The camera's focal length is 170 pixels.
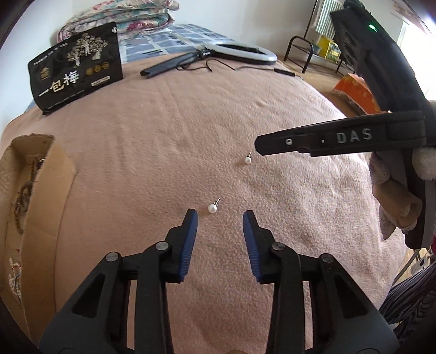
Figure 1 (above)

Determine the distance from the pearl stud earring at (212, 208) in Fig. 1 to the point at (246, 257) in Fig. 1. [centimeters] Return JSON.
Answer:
{"estimate_cm": 5.9}
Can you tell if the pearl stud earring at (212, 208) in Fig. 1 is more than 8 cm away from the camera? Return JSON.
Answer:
{"estimate": true}
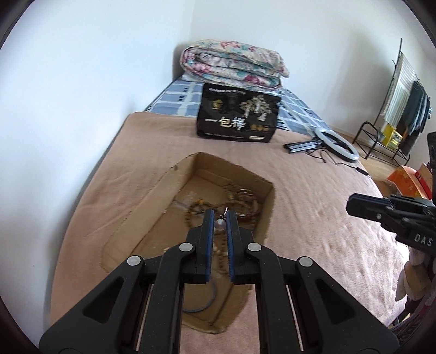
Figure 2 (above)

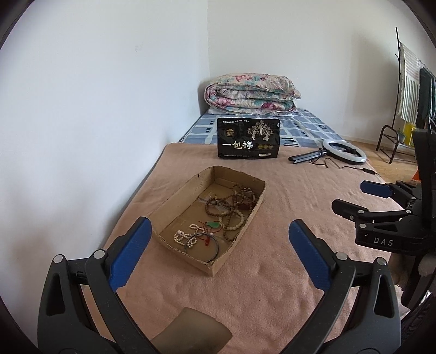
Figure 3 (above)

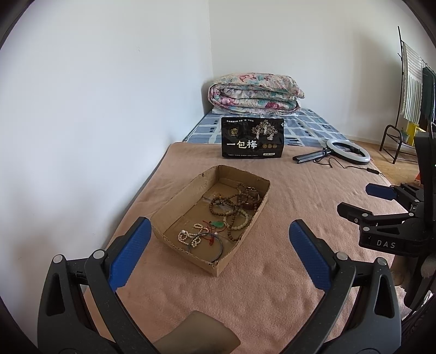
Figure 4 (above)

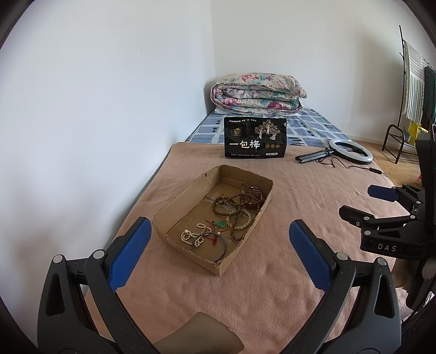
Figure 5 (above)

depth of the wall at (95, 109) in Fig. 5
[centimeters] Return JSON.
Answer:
{"estimate_cm": 28.7}
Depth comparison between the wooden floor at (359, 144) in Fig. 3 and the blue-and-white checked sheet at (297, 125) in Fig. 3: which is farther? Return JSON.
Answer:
{"estimate": "wooden floor"}
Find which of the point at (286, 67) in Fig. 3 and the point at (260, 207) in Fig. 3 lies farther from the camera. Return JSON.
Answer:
{"estimate": "point at (286, 67) in Fig. 3"}
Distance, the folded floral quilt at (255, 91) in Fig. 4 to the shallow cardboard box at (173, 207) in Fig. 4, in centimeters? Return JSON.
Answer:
{"estimate_cm": 108.9}
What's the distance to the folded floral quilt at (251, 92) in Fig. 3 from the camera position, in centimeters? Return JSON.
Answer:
{"estimate_cm": 114.5}
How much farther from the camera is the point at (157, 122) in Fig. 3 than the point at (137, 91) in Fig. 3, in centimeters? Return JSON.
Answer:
{"estimate_cm": 16.9}
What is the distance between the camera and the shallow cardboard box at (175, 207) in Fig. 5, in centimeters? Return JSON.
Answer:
{"estimate_cm": 36.6}
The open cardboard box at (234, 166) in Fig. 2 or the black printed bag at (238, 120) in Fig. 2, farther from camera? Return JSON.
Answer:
{"estimate": "black printed bag"}
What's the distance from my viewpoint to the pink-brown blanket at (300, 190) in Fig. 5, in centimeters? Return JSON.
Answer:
{"estimate_cm": 45.2}
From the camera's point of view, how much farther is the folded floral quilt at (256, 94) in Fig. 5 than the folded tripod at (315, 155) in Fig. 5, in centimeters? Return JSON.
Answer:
{"estimate_cm": 55.5}
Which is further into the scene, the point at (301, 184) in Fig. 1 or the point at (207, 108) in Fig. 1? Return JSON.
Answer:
{"estimate": "point at (207, 108) in Fig. 1"}
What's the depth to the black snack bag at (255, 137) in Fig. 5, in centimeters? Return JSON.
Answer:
{"estimate_cm": 59.2}
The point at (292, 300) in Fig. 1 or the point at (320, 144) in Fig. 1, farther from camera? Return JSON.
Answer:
{"estimate": "point at (320, 144) in Fig. 1"}
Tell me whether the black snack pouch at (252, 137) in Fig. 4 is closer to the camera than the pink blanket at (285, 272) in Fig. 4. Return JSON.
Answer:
{"estimate": false}
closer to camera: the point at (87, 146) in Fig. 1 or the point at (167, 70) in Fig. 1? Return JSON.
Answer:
{"estimate": "point at (87, 146) in Fig. 1"}
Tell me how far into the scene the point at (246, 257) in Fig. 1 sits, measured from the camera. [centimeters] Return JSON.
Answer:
{"estimate_cm": 14.2}
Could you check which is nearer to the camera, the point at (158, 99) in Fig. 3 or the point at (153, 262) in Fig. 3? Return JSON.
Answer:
{"estimate": "point at (153, 262) in Fig. 3"}
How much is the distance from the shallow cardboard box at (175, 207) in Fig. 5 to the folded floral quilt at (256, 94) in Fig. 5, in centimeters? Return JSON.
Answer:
{"estimate_cm": 109.0}
